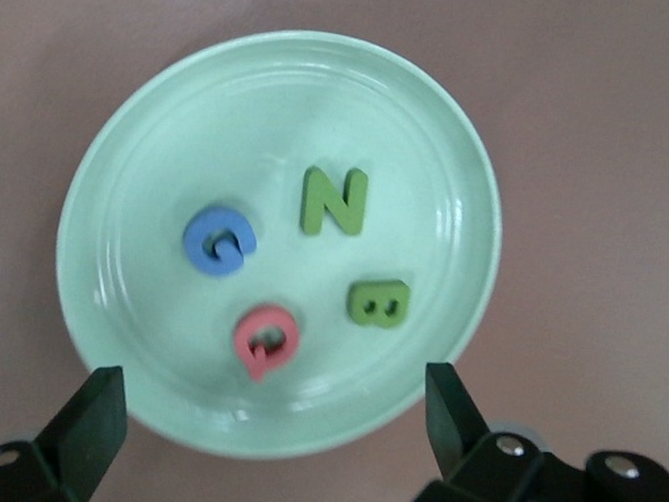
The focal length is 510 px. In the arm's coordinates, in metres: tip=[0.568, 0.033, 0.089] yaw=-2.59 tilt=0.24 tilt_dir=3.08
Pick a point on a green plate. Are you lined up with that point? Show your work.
Green plate: pixel (225, 129)
Spot straight below the gripper: (250, 268)
Gap right in the picture ≈ -0.009 m
Gap up in the picture ≈ 0.068 m
Picture right, in the arm's axes = (cos(yaw), sin(yaw)) = (cos(-2.59), sin(-2.59)) = (-0.852, -0.524)
Picture up, in the arm's axes = (-sin(yaw), cos(yaw)) = (0.524, -0.852)
Move = gap right · picture right + gap up · picture up = -0.009 · (-0.852, -0.524) + 0.068 · (0.524, -0.852) = (0.043, -0.053) m
Goal = tip + move = (0.568, 0.033) + (0.043, -0.053) = (0.611, -0.020) m
Distance to move = √(0.043² + (-0.053)²) = 0.068 m
Lined up (within 0.02 m)? 0.068 ≥ 0.02, so no
